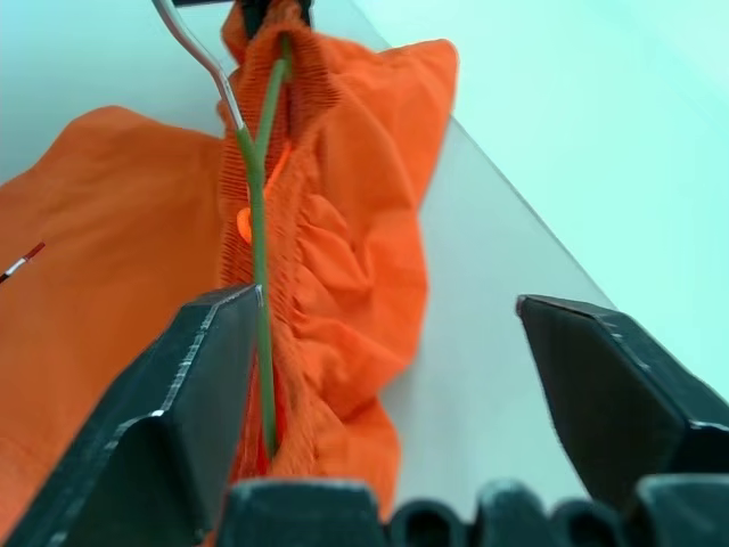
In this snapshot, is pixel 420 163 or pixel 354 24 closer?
pixel 420 163

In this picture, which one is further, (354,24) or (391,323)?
(354,24)

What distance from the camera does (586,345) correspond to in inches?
2.97

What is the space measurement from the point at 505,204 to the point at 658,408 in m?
0.338

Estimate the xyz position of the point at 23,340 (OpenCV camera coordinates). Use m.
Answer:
(-0.184, 0.037, 0.242)

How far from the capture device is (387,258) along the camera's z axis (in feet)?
0.888

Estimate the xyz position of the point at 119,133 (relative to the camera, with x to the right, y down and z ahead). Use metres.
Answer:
(-0.172, -0.099, 0.319)

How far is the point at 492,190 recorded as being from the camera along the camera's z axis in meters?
0.385

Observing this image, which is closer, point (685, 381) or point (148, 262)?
point (685, 381)

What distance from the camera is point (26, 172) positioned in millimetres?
293

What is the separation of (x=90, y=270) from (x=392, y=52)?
28.4cm

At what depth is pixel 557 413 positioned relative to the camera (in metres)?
0.086

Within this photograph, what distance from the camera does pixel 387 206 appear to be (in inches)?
10.81

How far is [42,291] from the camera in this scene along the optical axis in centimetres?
25.8

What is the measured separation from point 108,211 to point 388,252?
184mm

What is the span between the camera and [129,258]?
0.278 metres

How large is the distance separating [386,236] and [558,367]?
0.194 metres

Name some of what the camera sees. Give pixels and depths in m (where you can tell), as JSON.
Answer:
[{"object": "shorts", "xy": [354, 252], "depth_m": 0.263}, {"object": "wire hanger", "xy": [260, 262]}]
